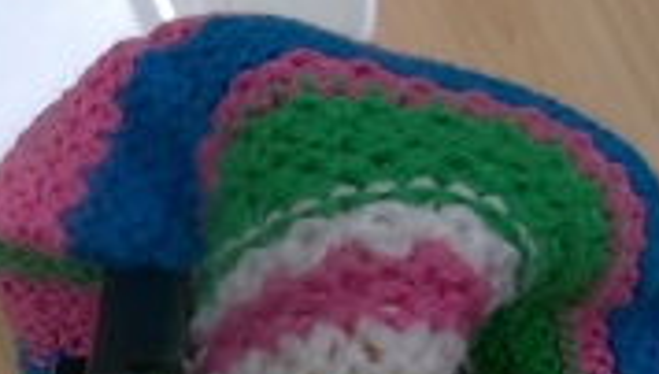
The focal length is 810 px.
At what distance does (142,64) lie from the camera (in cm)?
9.2

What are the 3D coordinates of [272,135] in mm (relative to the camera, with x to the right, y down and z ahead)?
(-6, -5, 82)

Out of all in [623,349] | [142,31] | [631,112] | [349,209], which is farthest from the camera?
[631,112]

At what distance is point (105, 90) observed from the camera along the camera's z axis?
93mm

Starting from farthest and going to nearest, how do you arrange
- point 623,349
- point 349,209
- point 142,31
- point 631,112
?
point 631,112 > point 142,31 > point 623,349 > point 349,209

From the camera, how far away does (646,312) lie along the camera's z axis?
0.10 meters

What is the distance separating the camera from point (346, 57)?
3.48 inches

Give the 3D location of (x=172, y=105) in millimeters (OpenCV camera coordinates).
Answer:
(-18, -9, 90)

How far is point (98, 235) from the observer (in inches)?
3.48

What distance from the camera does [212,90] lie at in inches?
3.49

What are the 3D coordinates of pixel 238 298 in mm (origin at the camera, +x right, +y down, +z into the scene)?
(-9, 10, 75)

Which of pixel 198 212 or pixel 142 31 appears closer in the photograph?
pixel 198 212

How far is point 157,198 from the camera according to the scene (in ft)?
0.29

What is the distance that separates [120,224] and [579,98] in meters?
0.31

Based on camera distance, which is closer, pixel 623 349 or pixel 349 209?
pixel 349 209

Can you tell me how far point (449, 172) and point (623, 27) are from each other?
1.091ft

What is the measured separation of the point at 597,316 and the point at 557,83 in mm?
282

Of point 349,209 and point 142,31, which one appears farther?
point 142,31

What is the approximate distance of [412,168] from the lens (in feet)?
0.26

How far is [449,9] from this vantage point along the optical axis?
36.0 centimetres

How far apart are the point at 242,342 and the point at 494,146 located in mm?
31

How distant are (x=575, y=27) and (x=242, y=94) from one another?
0.32 m
